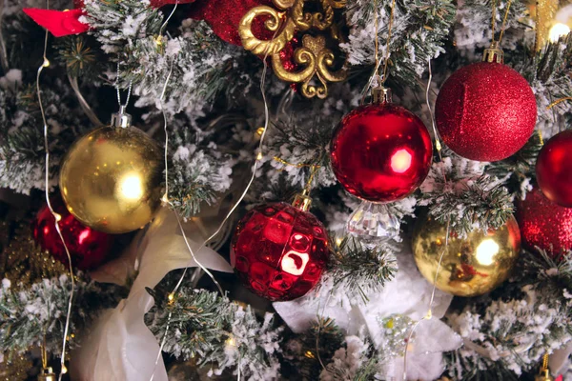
Camera-to-gold glitter ornament at x=112, y=177 range? Use cm. Round it.
=> 45
Camera-to-gold bauble with reflection at x=465, y=256 range? Use cm. Round it.
=> 46
Camera-to-point at x=17, y=257 range? Use cm. Round it.
=> 50
Camera-to-point at x=254, y=230 range? Use cm. Round it.
=> 43
Camera-to-point at x=249, y=265 range? Use cm. Round it.
=> 43
Camera-to-point at x=37, y=247 range? Use cm. Round it.
=> 50
I need the actual distance from the gold glitter ornament at x=112, y=177 to the gold bauble with reflection at x=465, y=256, not the on-screen one. Use cm. Round it.
=> 20
For the log: distance between the point at x=249, y=265 and the point at x=17, y=257? Use cm. Round it.
=> 16
